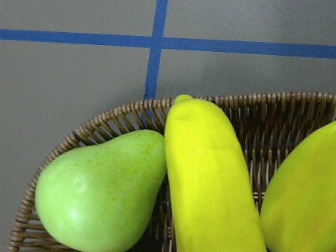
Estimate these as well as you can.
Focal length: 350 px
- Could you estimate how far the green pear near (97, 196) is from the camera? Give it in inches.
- Somewhere near 8.0 in.
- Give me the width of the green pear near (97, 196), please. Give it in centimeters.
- Just about 7.7 cm.
